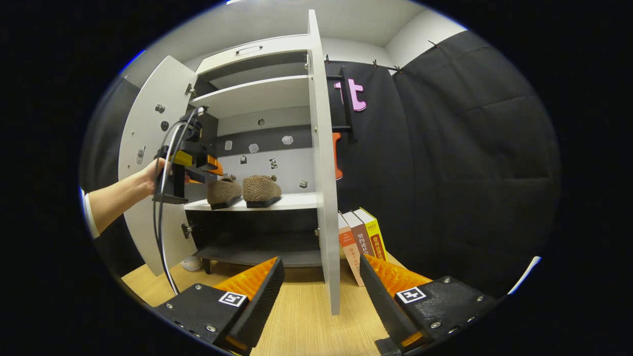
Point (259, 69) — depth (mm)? It's about 534 millimeters away.
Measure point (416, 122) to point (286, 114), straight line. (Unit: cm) The distance is about 78.0 centimeters.
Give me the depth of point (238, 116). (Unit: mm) That's 691 millimeters.
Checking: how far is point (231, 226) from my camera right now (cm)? Its depth is about 67.1 centimeters.
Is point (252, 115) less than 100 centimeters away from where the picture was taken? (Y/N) Y
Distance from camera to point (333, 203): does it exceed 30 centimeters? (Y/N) N
